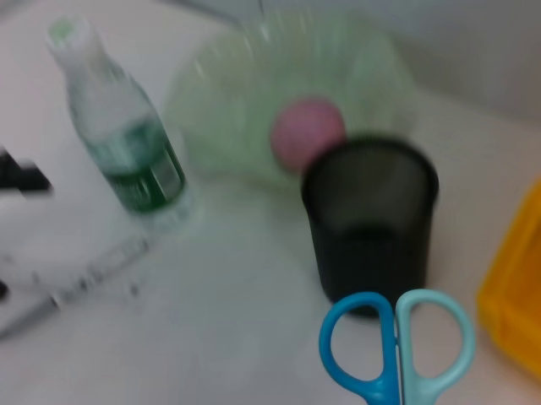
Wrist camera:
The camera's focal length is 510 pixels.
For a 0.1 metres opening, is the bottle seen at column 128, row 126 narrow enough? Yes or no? Yes.
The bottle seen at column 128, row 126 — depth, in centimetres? 36.5 centimetres.
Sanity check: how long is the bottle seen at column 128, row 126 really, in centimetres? 15.5 centimetres.
